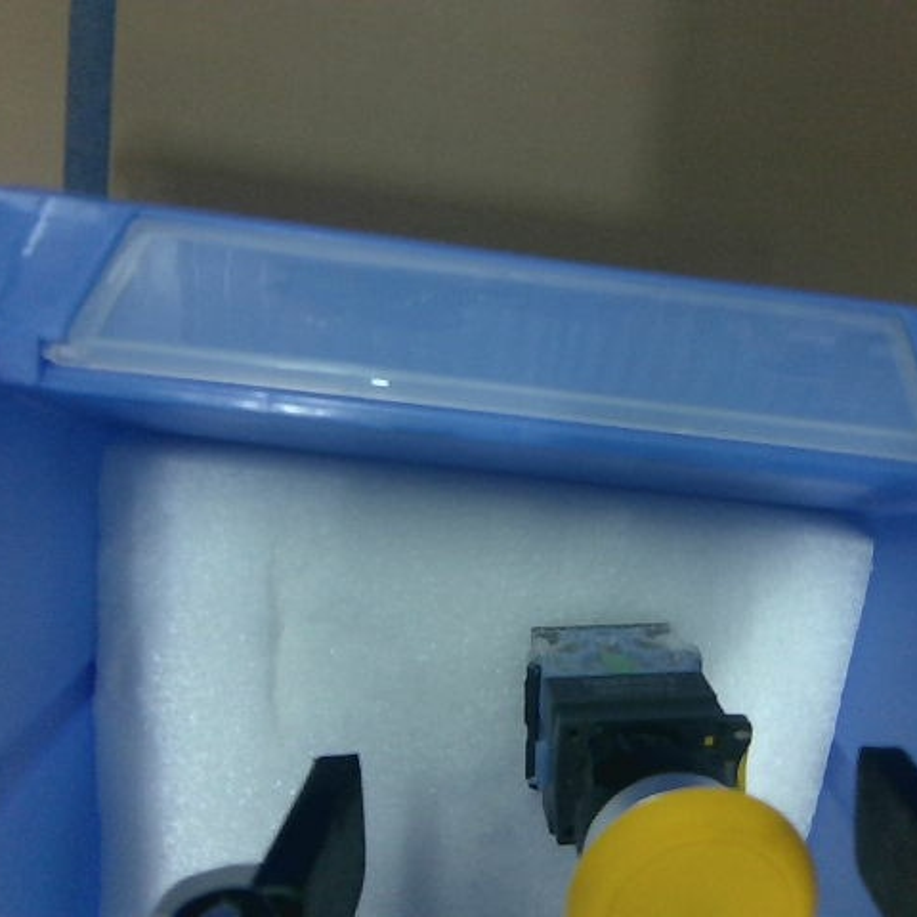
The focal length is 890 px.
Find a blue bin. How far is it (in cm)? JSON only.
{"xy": [81, 323], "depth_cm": 14.7}
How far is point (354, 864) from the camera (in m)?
0.114
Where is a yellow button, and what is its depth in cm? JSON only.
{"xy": [705, 851], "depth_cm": 12.7}
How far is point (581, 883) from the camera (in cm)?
13.1
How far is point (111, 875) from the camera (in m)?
0.207
